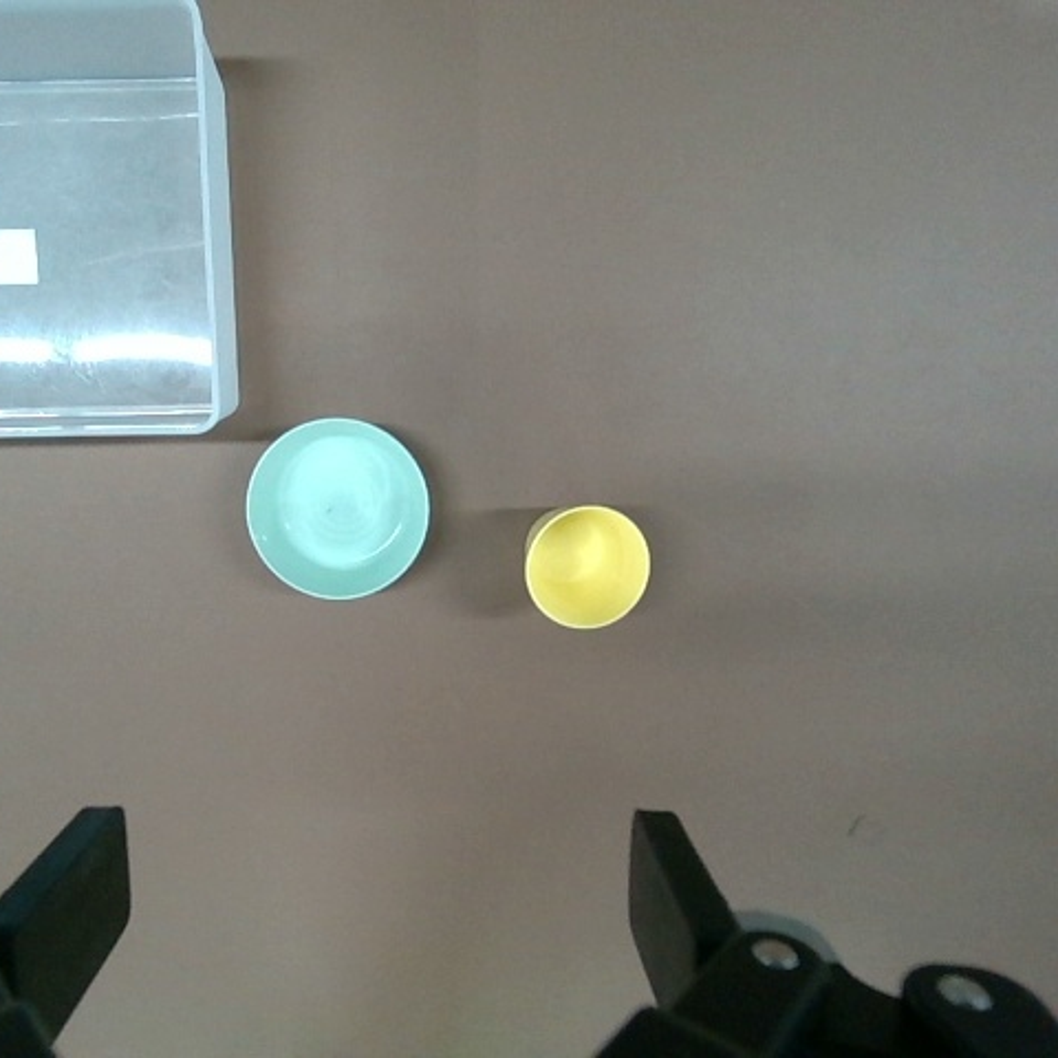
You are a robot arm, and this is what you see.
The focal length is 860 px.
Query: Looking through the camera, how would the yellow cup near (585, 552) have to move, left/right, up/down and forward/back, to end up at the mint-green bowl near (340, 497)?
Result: left by 17.0 centimeters, up by 3.8 centimeters, forward by 0.2 centimeters
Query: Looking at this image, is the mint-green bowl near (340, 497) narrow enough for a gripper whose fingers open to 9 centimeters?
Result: no
